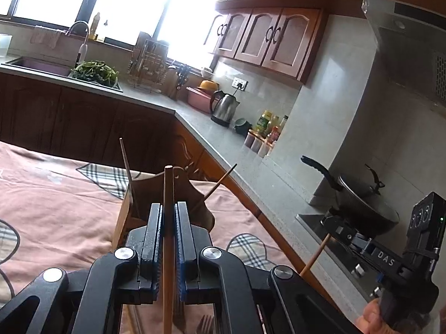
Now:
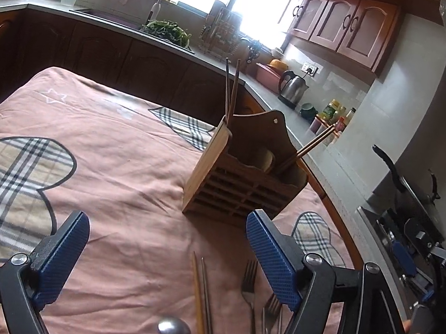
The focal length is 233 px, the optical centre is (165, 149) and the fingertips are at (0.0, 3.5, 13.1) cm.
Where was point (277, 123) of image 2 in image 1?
[178, 178]
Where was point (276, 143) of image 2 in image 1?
[181, 194]
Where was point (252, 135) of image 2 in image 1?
[157, 192]
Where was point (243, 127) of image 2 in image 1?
[147, 188]
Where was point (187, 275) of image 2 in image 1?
[121, 315]
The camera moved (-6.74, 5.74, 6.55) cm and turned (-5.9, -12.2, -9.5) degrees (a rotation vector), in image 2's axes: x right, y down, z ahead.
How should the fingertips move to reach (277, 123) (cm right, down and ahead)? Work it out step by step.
In image 1: (178, 178)
Lens distortion: too large to triangulate
Estimated depth: about 32.0 cm
Right of the camera: about 16.8 cm
Down from the camera: about -4.0 cm
Offset = (right, down, depth) - fingertips = (16.8, -4.0, 32.0) - (0.0, 3.5, 13.1) = (16.8, -7.5, 18.9) cm
Between the fingers? no
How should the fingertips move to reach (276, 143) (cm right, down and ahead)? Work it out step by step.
In image 1: (181, 194)
Lens distortion: too large to triangulate
Estimated depth: about 33.1 cm
Right of the camera: about 17.1 cm
Down from the camera: about -1.0 cm
Offset = (right, down, depth) - fingertips = (17.1, -1.0, 33.1) - (0.0, 3.5, 13.1) = (17.1, -4.5, 20.0) cm
Between the fingers? no
